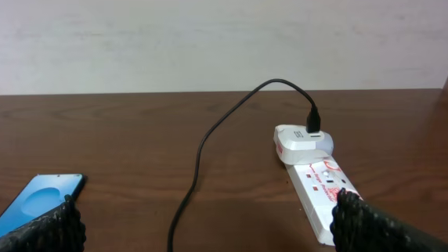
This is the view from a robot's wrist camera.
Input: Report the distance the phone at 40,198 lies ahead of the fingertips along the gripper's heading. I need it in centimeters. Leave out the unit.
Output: 18.4
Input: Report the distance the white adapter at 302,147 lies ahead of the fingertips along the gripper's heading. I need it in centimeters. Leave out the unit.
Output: 21.7
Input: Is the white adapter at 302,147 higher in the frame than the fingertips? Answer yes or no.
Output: yes
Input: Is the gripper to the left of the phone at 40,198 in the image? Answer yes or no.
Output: no
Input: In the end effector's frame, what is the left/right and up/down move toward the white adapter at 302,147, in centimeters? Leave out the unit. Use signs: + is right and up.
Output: [12.8, -8.3]
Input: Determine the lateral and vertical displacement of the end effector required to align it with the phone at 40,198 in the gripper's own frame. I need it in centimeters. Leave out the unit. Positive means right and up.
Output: [-20.8, -14.1]
